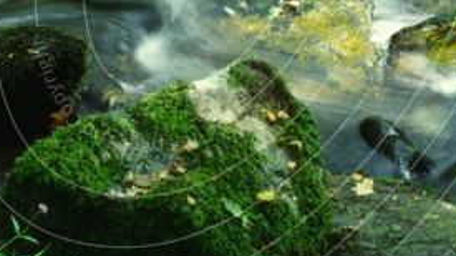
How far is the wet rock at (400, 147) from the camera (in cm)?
545.3
